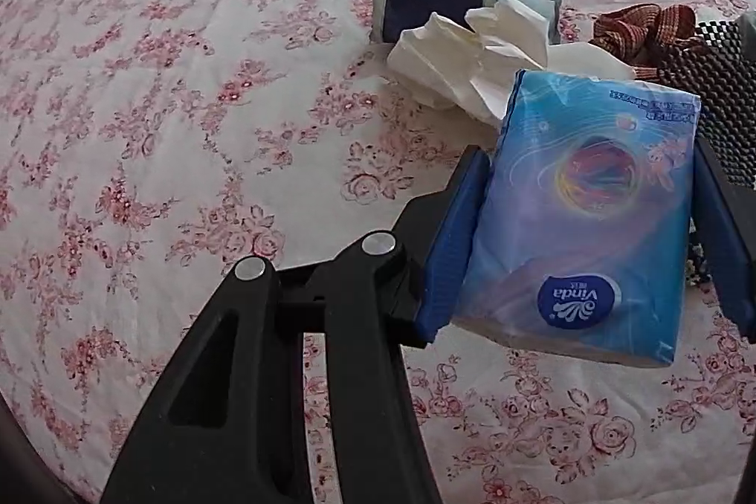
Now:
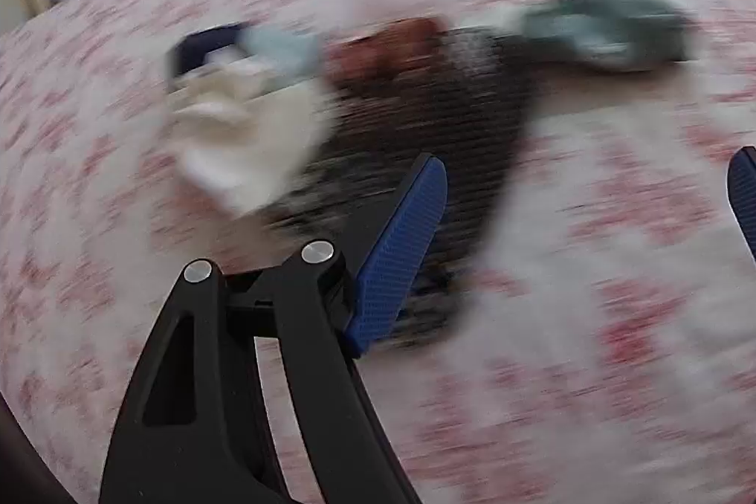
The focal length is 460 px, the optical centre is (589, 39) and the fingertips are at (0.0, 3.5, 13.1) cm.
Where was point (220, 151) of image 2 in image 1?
[499, 93]
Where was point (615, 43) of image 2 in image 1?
out of view
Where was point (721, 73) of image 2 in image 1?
out of view
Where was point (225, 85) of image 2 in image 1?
[513, 32]
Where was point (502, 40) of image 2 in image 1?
[734, 37]
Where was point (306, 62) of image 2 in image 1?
[551, 24]
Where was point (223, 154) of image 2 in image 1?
[504, 100]
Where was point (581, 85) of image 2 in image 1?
out of view
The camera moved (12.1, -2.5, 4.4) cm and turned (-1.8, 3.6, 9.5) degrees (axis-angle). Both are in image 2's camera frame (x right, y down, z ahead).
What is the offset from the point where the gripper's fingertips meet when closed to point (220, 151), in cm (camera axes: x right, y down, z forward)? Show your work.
Match in image 1: (499, 93)
Lens distortion: too large to triangulate
Depth by eye: about 15.3 cm
Right of the camera: about -16.6 cm
Down from the camera: about 5.1 cm
From the fingertips = (right, down, depth) - fingertips = (-16.6, 5.1, 15.3) - (0.0, 3.5, 13.1) = (-16.6, 1.6, 2.2) cm
Between the fingers? no
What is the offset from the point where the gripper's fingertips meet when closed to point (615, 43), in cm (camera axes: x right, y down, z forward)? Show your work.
Match in image 1: out of view, so can't triangulate
Depth by eye: about 25.7 cm
Right of the camera = (x - centre x) * depth / focal length = (615 - 589) * 25.7 / 460 = 1.5 cm
Down from the camera = (y - centre y) * depth / focal length = (43 - 39) * 25.7 / 460 = 0.2 cm
From the fingertips = (right, down, depth) - fingertips = (1.5, 0.2, 25.7) - (0.0, 3.5, 13.1) = (1.5, -3.3, 12.6) cm
Between the fingers? no
